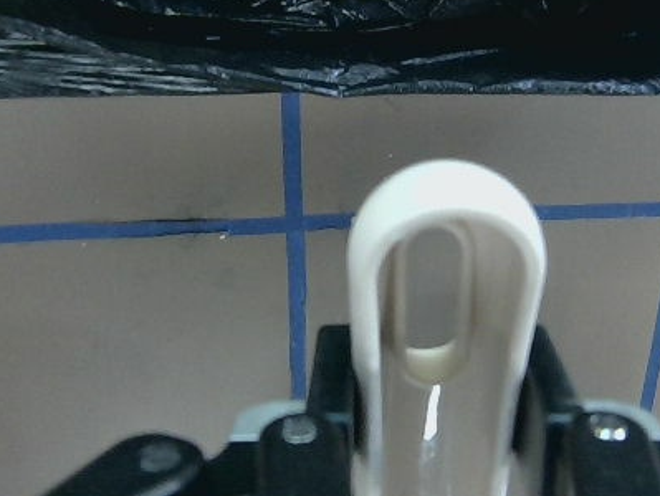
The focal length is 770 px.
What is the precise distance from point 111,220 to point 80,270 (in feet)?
0.11

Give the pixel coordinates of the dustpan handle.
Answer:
[447, 286]

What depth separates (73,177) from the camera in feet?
1.34

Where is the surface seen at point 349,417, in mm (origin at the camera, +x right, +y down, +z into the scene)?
(3, 28, 126)

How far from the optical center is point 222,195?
0.42 m

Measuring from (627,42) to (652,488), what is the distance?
1.022 ft

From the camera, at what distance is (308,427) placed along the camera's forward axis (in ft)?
0.38

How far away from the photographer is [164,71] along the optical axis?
0.32m

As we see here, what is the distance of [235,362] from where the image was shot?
18.03 inches

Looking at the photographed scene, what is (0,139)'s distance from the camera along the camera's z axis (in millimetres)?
399

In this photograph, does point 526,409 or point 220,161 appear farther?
point 220,161

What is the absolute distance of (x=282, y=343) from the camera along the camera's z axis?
1.496ft

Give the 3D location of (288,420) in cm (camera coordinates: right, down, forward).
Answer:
(-0.6, 2.6, 11.6)

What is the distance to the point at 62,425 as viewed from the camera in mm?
462

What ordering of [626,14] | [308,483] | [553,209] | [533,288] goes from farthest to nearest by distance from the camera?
[553,209], [626,14], [533,288], [308,483]

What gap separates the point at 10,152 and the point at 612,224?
1.124ft

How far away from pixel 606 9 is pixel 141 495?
1.156ft

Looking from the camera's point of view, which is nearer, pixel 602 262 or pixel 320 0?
pixel 320 0
